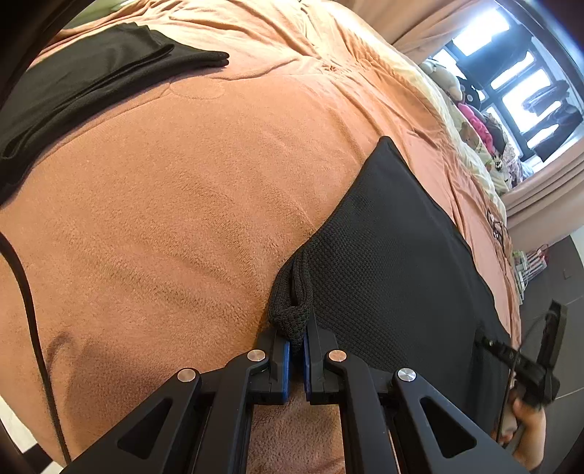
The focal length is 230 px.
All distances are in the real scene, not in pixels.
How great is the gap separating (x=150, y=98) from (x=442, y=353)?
366 millimetres

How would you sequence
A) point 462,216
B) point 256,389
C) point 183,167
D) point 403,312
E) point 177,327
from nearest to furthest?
point 256,389
point 177,327
point 183,167
point 403,312
point 462,216

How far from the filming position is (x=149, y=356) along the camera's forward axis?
3.03 inches

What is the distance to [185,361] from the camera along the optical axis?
84 millimetres

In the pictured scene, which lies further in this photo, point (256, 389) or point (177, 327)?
point (177, 327)

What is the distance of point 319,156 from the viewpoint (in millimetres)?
196

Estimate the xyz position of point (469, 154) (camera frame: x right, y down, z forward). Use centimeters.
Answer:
(90.5, -49.8, 80.0)

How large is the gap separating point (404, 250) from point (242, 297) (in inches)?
6.24

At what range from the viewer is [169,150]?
12.0cm

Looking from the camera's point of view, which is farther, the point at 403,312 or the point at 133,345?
the point at 403,312

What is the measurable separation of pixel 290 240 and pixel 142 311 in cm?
9.4

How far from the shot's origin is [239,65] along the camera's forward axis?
0.687 feet

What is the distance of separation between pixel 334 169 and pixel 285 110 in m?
0.086

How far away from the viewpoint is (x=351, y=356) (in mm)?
76

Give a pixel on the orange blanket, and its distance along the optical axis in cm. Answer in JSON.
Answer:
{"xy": [182, 182], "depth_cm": 11.7}

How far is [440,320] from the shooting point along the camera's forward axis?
0.193m

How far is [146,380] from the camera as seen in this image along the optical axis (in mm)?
71

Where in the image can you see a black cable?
(33, 328)

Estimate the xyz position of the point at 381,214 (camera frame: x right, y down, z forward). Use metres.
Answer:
(0.083, -0.034, 0.197)

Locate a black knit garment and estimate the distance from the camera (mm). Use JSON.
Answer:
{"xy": [394, 255], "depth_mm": 183}
